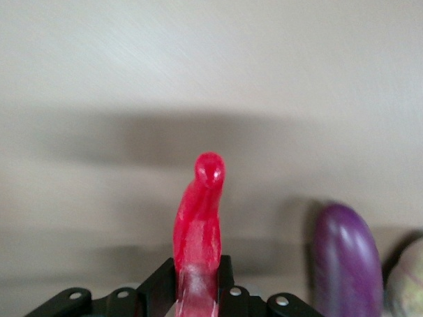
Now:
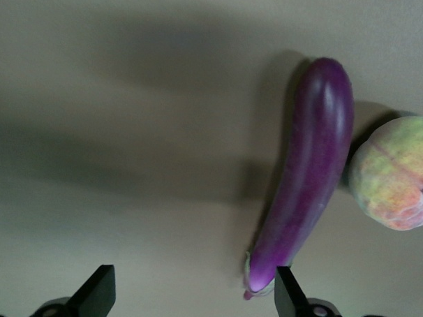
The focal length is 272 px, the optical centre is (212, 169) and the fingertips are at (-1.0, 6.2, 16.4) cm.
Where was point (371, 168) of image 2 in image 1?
[414, 304]
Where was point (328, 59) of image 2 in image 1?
[337, 205]
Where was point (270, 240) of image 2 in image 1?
out of view
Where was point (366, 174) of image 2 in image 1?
[410, 311]
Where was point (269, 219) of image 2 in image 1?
out of view
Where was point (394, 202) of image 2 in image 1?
out of view
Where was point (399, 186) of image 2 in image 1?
out of view
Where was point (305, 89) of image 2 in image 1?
[322, 235]
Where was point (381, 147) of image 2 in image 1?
[417, 278]
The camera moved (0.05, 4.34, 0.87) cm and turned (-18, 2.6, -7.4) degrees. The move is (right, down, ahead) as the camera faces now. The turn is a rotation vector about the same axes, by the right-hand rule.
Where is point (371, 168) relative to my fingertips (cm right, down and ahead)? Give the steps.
Same point in image 1: (414, 304)
Lens distortion: small
Corrected for the turn = (414, 304) rotated by (18, -2.6, 7.4) degrees = (365, 227)
Parallax in y = 227 - 168 = 59 px
Pixels from centre = 227 - 169 = 58 px
Depth = (focal length * move down - pixels from centre * move ahead) / parallax = (272 * 4.34 - 58 * 0.87) / 59 = (1180.48 - 50.46) / 59 = 1130.02 / 59 = 19.2 cm
Right of the camera = (x - centre x) * depth / focal length = (371 - 212) * 19.2 / 272 = 11.2 cm
Down from the camera = (y - centre y) * depth / focal length = (168 - 169) * 19.2 / 272 = -0.1 cm
From the fingertips = (right, down, depth) - fingertips = (11.2, -0.1, 19.2) - (-1.0, 6.2, 16.4) = (12.2, -6.3, 2.8) cm
Would the fingertips close on that exact spot? no
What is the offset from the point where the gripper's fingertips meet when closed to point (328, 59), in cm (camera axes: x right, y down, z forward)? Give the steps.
Same point in image 1: (337, 205)
Lens distortion: small
Corrected for the turn = (337, 205) rotated by (18, -2.6, 7.4) degrees = (322, 134)
Parallax in y = 134 - 59 = 75 px
Pixels from centre = 134 - 169 = -35 px
Depth = (focal length * move down - pixels from centre * move ahead) / parallax = (272 * 4.34 - (-35) * 0.87) / 75 = (1180.48 - (-30.45)) / 75 = 1210.93 / 75 = 16.1 cm
Right of the camera = (x - centre x) * depth / focal length = (328 - 212) * 16.1 / 272 = 6.9 cm
Down from the camera = (y - centre y) * depth / focal length = (59 - 169) * 16.1 / 272 = -6.5 cm
From the fingertips = (right, down, depth) - fingertips = (6.9, -6.5, 16.1) - (-1.0, 6.2, 16.4) = (7.9, -12.7, -0.3) cm
Would the fingertips close on that exact spot? no
